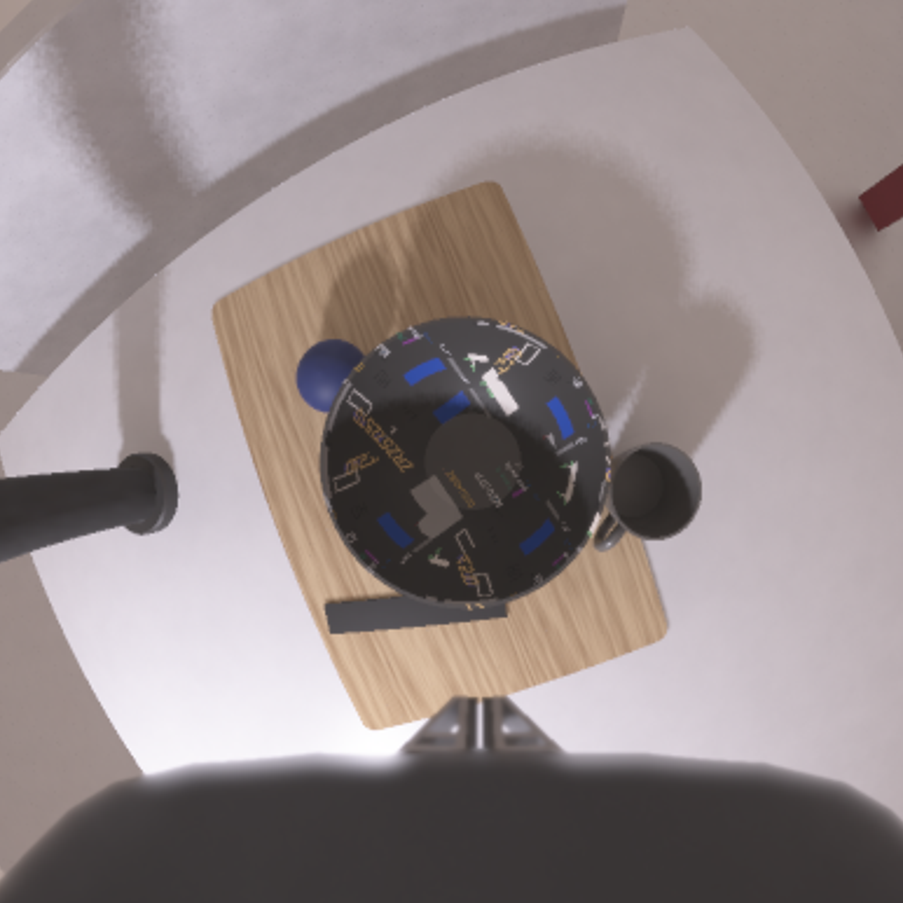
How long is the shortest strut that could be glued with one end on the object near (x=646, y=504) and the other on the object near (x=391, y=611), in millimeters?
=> 95 mm.
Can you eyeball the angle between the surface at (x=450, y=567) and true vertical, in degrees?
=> 31°.
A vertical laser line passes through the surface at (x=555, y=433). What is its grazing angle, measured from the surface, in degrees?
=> 39°.
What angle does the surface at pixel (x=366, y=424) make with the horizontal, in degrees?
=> 61°.
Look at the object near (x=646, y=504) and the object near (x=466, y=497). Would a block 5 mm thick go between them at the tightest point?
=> Yes.
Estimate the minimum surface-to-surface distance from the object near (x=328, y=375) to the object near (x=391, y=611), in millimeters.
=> 178 mm.
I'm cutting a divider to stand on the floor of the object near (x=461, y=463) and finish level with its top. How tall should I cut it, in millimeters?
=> 99 mm.
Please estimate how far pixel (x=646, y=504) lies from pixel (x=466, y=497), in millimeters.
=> 166 mm.
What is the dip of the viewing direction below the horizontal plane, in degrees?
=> 83°.
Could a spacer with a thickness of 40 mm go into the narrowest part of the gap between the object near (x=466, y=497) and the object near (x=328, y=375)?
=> No.
